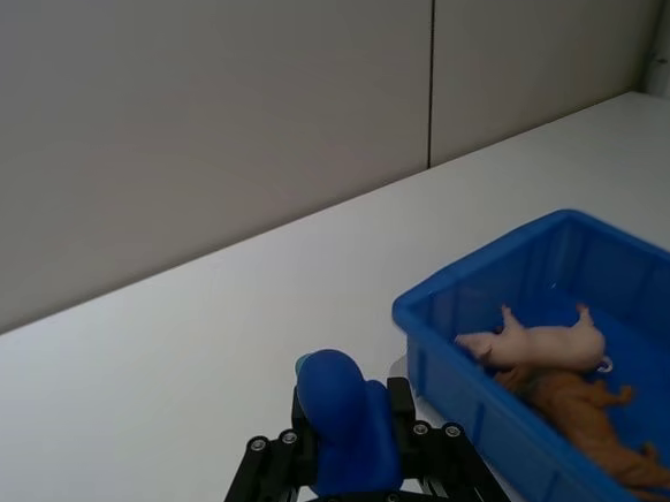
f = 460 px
Of the surface at x=493, y=0 and the surface at x=238, y=347, the one sitting further away is the surface at x=493, y=0.
Along the camera's viewing axis, the surface at x=89, y=154 is 37 centimetres out.
The scene depth at the surface at x=463, y=411 is 26 centimetres.
The camera sees the surface at x=473, y=404 at a depth of 25 centimetres.
